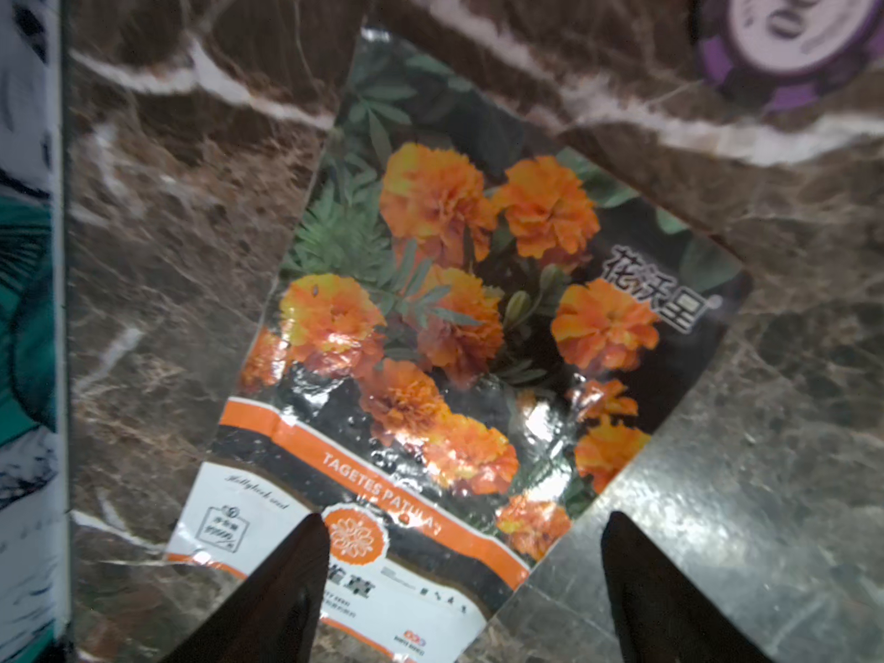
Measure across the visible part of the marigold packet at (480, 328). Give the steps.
True size ~ 17.4 cm
Edge pixels: (345, 630), (561, 148)
Size in pixels = sqrt((561 - 345)**2 + (630 - 148)**2) = 528 px
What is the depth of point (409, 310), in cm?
10.4
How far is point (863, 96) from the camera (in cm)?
8.0
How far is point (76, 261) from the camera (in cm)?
11.9
